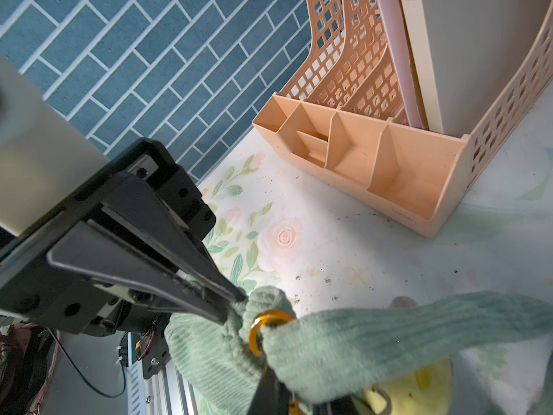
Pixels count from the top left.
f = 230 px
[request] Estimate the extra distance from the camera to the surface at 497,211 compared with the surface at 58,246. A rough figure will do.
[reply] 14 centimetres
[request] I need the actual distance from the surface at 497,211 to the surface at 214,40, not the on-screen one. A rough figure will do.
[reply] 61 centimetres
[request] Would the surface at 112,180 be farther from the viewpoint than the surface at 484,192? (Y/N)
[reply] N
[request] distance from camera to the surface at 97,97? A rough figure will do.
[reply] 51 centimetres
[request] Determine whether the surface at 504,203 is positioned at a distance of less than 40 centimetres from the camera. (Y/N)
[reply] Y
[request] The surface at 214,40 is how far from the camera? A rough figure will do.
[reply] 55 centimetres
